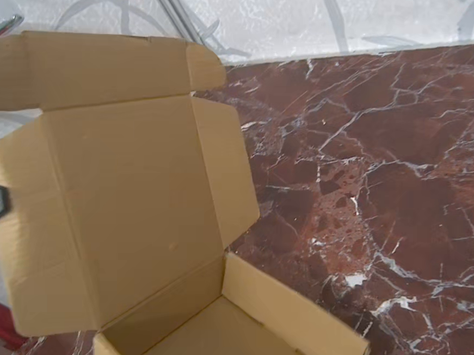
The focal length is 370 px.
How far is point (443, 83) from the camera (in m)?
0.497
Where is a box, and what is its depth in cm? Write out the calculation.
Location: (138, 287)
Opposite edges: (19, 331), (257, 207)
Apparent size = √((257 - 19)² + (331 - 207)²) = 268 px
Actual size ≈ 20.8 cm
Depth = focal length · actual size / apparent size = 370 · 20.8 / 268 = 28.7 cm
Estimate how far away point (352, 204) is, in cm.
44.5
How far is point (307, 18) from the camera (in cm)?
69.8
